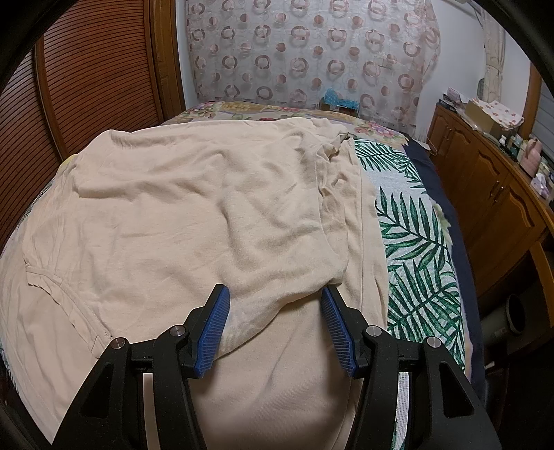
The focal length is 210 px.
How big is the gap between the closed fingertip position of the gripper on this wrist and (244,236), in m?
0.043

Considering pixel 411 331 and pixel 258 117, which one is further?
pixel 258 117

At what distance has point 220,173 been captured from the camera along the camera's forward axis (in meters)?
0.187

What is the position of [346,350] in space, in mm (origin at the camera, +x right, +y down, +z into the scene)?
(27, 44, 71)

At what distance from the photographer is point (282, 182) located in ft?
0.553

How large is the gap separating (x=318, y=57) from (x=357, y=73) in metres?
0.342

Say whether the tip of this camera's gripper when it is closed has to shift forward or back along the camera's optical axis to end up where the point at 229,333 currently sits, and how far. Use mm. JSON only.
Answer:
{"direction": "back", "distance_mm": 28}

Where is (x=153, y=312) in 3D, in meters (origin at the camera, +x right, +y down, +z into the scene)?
(-0.074, 0.046, 0.107)

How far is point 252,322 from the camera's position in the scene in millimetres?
106

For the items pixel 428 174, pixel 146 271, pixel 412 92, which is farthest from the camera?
pixel 412 92

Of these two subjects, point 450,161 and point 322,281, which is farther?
point 450,161

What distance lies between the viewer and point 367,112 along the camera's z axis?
1453 millimetres

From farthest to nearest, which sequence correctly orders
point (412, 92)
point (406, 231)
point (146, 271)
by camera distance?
point (412, 92), point (406, 231), point (146, 271)

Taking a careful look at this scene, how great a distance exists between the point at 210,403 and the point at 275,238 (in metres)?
0.105

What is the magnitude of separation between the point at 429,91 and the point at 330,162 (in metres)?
1.875

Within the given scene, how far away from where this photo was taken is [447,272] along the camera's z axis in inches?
5.01

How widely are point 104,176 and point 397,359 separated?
341mm

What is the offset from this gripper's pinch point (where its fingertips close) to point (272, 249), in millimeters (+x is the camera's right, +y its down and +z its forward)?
(-4, -28, 2)

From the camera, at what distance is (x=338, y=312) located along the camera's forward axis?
0.090 meters

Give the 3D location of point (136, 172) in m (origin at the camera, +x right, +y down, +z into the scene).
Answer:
(-0.170, -0.077, 0.212)

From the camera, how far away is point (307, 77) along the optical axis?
140.8 centimetres

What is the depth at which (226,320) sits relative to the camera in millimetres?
105

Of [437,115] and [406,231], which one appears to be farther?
[437,115]

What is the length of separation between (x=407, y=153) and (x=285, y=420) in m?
1.120

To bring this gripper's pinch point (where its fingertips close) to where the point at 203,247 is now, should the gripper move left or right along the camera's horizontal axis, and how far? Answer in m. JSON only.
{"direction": "left", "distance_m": 0.050}

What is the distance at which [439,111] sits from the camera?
1.144m

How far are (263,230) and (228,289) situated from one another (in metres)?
0.046
